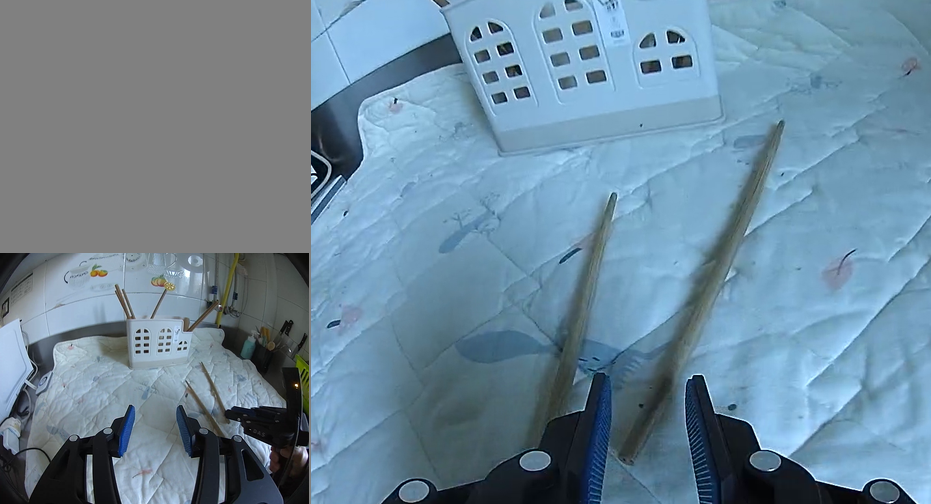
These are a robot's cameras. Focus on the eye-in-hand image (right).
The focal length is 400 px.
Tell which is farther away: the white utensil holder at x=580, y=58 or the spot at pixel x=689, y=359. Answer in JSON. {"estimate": "white utensil holder at x=580, y=58"}
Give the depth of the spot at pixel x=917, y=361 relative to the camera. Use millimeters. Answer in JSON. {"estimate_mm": 117}
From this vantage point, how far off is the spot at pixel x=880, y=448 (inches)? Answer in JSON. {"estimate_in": 3.9}
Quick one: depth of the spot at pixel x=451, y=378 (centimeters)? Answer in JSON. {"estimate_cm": 17.0}
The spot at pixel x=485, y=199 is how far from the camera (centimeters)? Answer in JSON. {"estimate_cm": 28.2}
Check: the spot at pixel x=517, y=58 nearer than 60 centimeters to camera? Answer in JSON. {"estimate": true}
